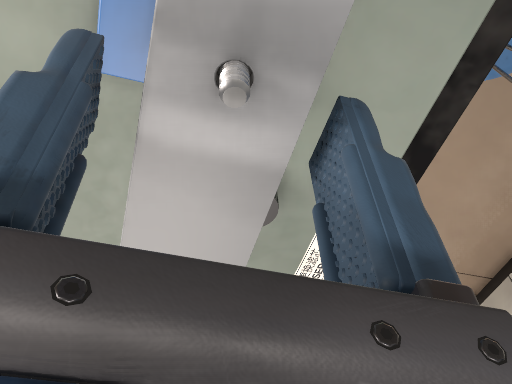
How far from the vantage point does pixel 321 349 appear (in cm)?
6.3

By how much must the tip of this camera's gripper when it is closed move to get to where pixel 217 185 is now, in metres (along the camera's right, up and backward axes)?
(0.000, -0.025, -0.001)

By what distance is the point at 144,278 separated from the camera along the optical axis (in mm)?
64

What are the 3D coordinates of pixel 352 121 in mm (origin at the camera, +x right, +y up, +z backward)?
(28, 20, -138)

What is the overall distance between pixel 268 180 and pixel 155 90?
0.147 ft

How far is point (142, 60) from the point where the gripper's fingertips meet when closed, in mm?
164

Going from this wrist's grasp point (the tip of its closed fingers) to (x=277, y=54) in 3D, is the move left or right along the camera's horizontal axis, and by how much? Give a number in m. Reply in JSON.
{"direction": "right", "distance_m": 0.018}

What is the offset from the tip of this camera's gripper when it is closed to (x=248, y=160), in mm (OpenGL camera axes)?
(10, -18, 5)

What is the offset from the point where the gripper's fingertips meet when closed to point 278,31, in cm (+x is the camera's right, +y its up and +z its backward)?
(1.8, 1.3, 3.1)

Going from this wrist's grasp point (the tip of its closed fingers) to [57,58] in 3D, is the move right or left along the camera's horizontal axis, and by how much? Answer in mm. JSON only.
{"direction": "left", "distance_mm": 37}

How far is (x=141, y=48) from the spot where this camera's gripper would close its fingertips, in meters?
0.162

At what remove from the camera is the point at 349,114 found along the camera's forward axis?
141mm

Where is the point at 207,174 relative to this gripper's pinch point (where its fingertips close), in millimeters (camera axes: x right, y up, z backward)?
(-3, -22, 2)

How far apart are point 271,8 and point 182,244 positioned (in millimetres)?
87

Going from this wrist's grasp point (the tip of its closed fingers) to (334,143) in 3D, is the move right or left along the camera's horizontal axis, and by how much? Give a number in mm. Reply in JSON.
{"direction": "right", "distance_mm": 36}

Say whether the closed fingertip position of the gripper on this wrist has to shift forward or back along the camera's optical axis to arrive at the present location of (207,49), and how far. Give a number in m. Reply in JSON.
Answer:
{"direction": "back", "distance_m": 0.029}

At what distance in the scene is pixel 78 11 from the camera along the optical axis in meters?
0.288

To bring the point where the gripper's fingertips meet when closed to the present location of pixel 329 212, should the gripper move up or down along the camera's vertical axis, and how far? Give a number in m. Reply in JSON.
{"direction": "down", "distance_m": 0.033}

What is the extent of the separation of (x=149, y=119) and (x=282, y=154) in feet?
0.132

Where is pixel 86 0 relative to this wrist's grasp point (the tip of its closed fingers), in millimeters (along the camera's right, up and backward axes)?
(-88, 86, -133)
